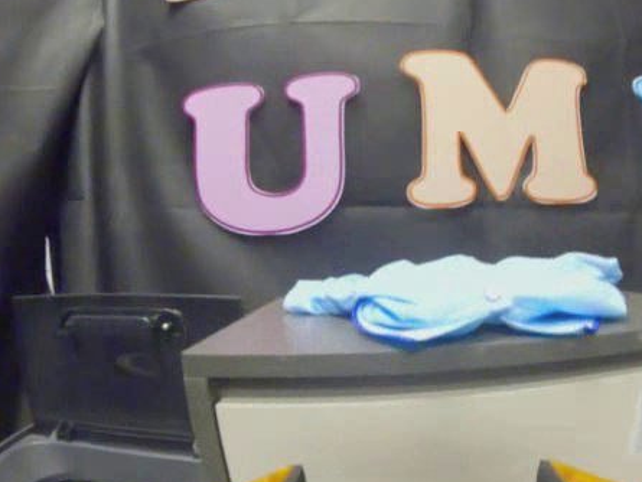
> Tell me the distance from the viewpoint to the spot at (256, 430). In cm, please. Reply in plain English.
Maybe 24.0 cm.
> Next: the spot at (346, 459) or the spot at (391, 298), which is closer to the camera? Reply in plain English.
Pretty sure it's the spot at (346, 459).
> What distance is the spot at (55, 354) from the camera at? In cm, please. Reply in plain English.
That's 57.5 cm.
